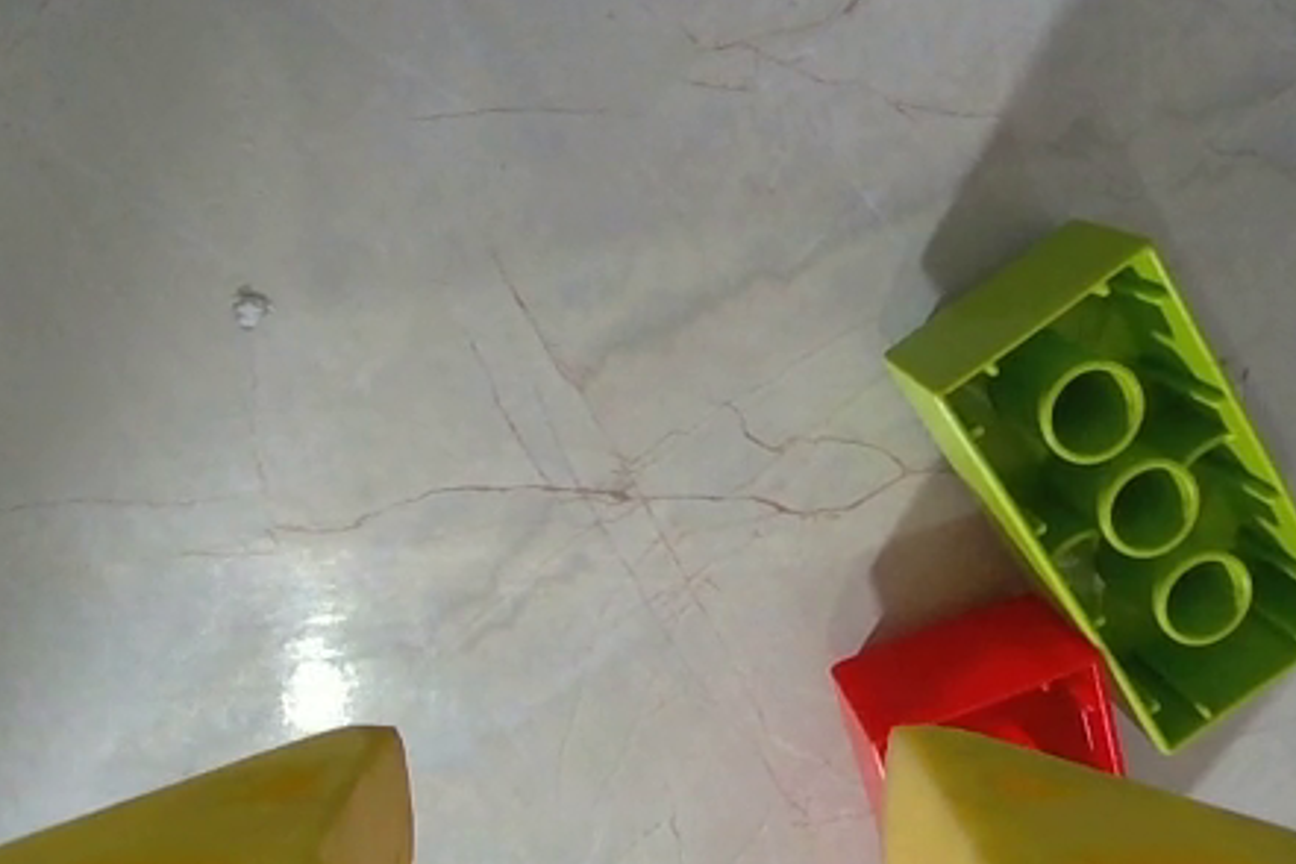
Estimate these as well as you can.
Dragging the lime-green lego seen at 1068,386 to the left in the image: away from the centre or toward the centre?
Toward the centre.

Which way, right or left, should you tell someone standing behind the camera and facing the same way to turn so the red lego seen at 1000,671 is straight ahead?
Right.

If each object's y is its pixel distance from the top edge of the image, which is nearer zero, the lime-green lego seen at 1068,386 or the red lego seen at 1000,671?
The lime-green lego.

